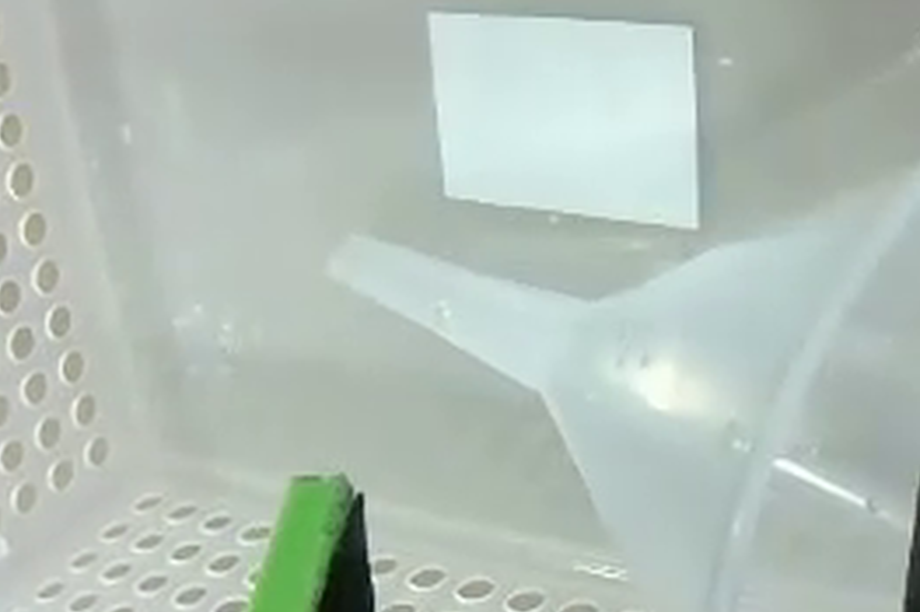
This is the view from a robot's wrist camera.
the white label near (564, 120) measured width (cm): 4
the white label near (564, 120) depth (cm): 22
